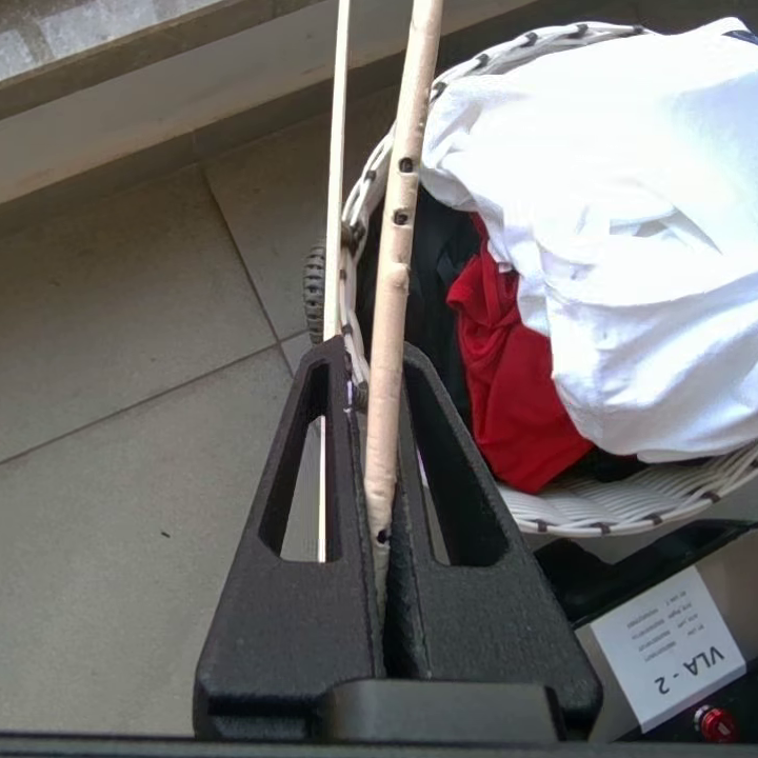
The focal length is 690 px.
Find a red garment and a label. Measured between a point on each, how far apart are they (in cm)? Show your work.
Red garment: at (532, 443), depth ≈ 49.4 cm
Label: at (662, 635), depth ≈ 54.1 cm
Difference across the image ≈ 19.7 cm
Depth difference = 54.1 - 49.4 = 4.7 cm
Total distance = sqrt(difference across the image^2 + depth difference^2) = sqrt(19.7^2 + 4.7^2) = 20.3 cm
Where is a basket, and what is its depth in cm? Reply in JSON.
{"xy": [578, 509], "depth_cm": 49.5}
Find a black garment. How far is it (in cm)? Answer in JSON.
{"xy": [447, 240], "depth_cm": 49.6}
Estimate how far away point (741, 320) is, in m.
0.372
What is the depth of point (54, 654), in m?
0.737
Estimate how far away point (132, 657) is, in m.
0.743
